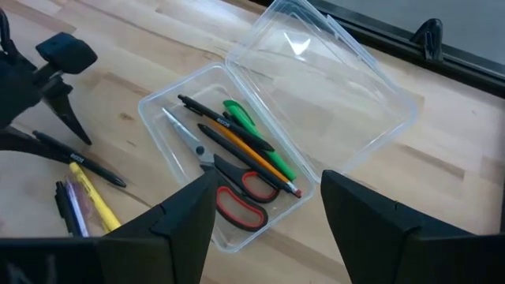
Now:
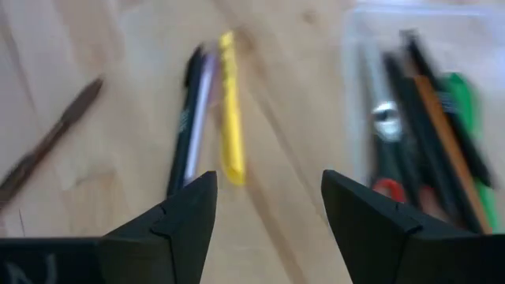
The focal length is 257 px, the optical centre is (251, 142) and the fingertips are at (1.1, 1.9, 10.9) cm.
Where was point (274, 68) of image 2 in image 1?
[120, 165]
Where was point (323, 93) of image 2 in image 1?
[158, 160]
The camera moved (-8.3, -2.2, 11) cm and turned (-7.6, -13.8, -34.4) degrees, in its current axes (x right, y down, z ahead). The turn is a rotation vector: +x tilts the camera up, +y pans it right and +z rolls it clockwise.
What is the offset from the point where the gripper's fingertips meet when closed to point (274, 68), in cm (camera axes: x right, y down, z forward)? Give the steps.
In image 1: (120, 165)
Lens distortion: small
Corrected for the turn = (120, 165) rotated by (7.6, 13.8, 34.4) degrees = (205, 77)
Shift in x = 205 - 274 = -69 px
Pixels from centre = 205 - 251 = -46 px
Depth = (focal length * move right - pixels from centre * move ahead) / shift = (257 * (-8.3) - (-46) * 11) / (-69) = (-2133.1 - (-506)) / (-69) = -1627.1 / (-69) = 23.6 cm
Right of the camera = (x - centre x) * depth / focal length = (274 - 251) * 23.6 / 257 = 2.1 cm
Down from the camera = (y - centre y) * depth / focal length = (68 - 142) * 23.6 / 257 = -6.8 cm
Offset = (right, down, depth) - fingertips = (2.1, -6.8, 23.6) - (1.1, 1.9, 10.9) = (1.0, -8.7, 12.7) cm
Would closing now pinch that exact spot? no
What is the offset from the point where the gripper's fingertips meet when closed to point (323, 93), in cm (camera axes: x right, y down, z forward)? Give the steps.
In image 1: (158, 160)
Lens distortion: small
Corrected for the turn = (158, 160) rotated by (7.6, 13.8, 34.4) degrees = (235, 92)
Shift in x = 235 - 323 = -88 px
Pixels from centre = 235 - 251 = -16 px
Depth = (focal length * move right - pixels from centre * move ahead) / shift = (257 * (-8.3) - (-16) * 11) / (-88) = (-2133.1 - (-176)) / (-88) = -1957.1 / (-88) = 22.2 cm
Right of the camera = (x - centre x) * depth / focal length = (323 - 251) * 22.2 / 257 = 6.2 cm
Down from the camera = (y - centre y) * depth / focal length = (93 - 142) * 22.2 / 257 = -4.2 cm
Offset = (right, down, depth) - fingertips = (6.2, -4.2, 22.2) - (1.1, 1.9, 10.9) = (5.1, -6.1, 11.3) cm
Would closing now pinch that exact spot? no
